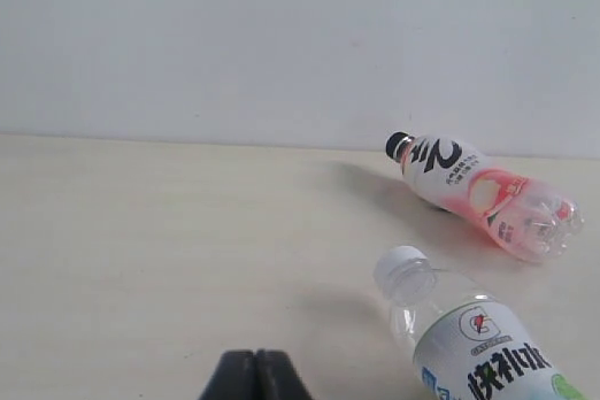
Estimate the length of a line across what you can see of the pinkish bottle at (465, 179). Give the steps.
Real size ≈ 20.7 cm
Opposite edges: (393, 134), (564, 242)
Apparent size = √((564 − 393)² + (242 − 134)²) = 202 px
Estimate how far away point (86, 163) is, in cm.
60.3
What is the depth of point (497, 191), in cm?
49.8
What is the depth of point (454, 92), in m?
0.66
